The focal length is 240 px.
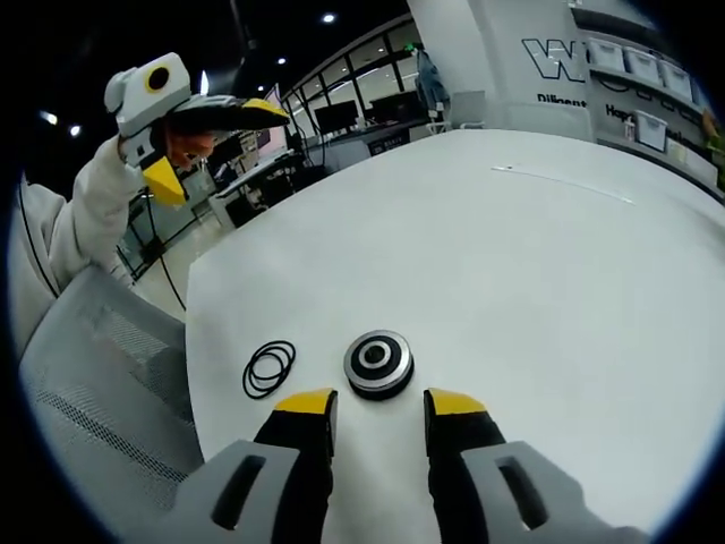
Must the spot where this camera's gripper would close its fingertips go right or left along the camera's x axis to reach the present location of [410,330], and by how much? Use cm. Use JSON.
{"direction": "right", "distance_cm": 2.2}

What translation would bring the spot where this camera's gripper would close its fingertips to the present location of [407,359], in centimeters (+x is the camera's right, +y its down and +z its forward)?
(1.5, -1.6, 0.3)

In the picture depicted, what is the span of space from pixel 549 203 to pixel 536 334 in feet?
0.71

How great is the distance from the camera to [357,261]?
0.839 feet

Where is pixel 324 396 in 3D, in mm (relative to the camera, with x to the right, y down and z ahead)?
(-22, 53, 97)

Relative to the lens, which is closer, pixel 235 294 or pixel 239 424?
pixel 239 424

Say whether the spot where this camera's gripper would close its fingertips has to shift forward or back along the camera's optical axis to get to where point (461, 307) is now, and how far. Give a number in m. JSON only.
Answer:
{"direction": "forward", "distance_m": 0.043}

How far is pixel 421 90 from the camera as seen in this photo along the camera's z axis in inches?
73.35

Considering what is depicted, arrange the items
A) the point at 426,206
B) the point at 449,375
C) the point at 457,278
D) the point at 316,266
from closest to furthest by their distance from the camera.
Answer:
the point at 449,375 < the point at 457,278 < the point at 316,266 < the point at 426,206

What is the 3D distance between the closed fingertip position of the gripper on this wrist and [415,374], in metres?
0.03

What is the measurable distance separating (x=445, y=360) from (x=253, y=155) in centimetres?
475.5

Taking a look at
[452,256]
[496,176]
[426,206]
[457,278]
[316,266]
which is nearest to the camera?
[457,278]

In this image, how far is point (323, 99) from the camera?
3.98 m

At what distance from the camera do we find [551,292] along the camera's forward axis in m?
0.15

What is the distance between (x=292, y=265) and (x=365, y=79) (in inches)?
176.77

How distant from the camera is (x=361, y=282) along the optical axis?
225mm

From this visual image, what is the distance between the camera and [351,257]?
0.26 metres

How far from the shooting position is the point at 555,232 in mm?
197

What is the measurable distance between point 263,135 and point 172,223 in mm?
5535

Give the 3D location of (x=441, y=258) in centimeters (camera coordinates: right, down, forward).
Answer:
(6.3, -1.8, 21.9)

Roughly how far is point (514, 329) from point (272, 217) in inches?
20.56

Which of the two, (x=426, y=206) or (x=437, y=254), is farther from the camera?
(x=426, y=206)

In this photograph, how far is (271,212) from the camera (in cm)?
54.2

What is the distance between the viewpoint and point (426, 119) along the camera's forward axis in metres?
2.09

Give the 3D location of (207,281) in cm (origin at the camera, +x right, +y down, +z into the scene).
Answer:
(-29.4, 0.6, 35.0)
